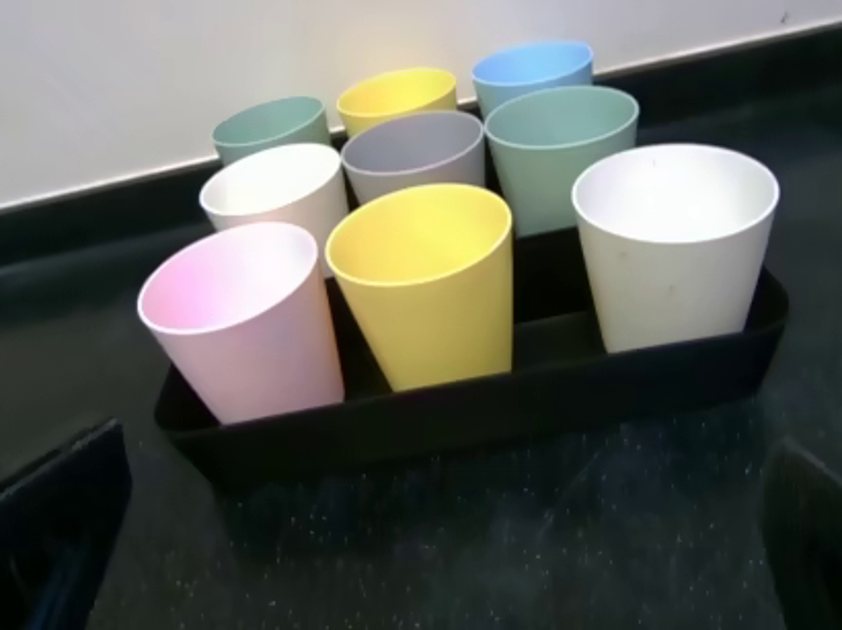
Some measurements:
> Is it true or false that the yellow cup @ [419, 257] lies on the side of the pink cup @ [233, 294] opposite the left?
True.
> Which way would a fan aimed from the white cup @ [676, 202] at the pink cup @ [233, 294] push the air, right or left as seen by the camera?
Left.
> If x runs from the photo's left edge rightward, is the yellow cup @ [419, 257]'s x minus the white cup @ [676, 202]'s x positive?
No.
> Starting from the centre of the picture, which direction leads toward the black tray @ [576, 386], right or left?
Right.
